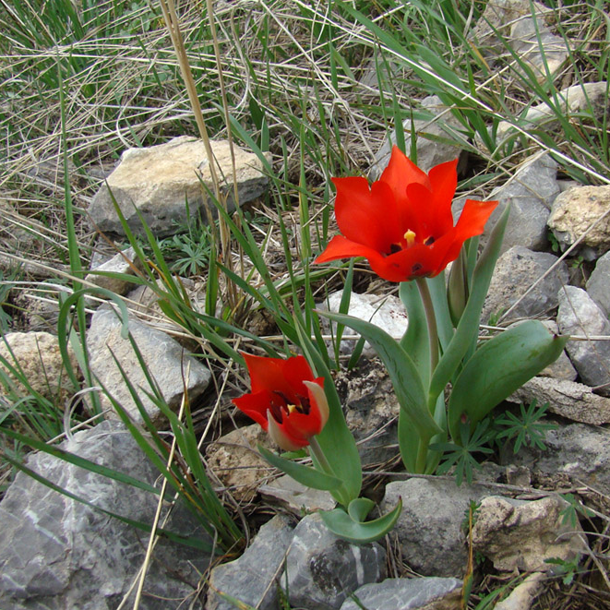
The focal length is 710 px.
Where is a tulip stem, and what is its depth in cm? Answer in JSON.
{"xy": [429, 322], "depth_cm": 44.3}
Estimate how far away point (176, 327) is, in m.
0.618
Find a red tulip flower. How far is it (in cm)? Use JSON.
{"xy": [403, 220], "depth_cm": 43.6}
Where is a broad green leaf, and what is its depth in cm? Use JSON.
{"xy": [471, 311], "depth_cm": 44.1}
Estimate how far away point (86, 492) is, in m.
0.491
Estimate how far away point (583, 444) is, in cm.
48.9
